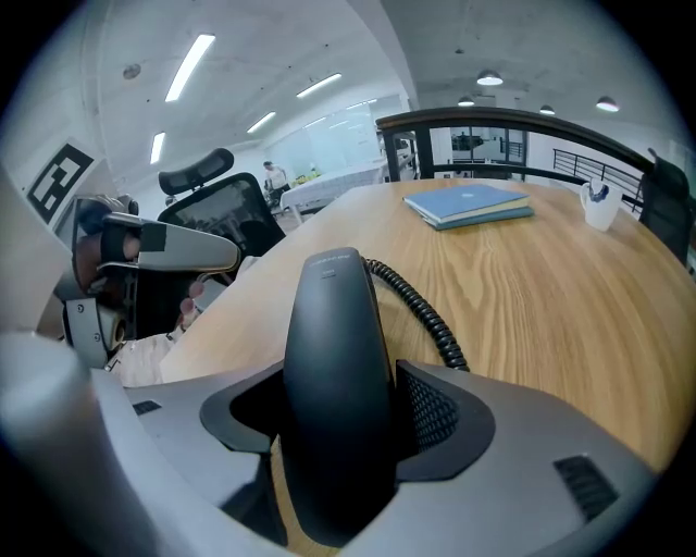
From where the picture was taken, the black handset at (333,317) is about 98 millimeters away.
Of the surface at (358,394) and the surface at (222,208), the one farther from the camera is the surface at (222,208).
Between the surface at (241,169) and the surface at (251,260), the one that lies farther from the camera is the surface at (241,169).
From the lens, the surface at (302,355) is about 86 millimeters away.
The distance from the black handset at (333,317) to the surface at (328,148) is 5262 millimeters.
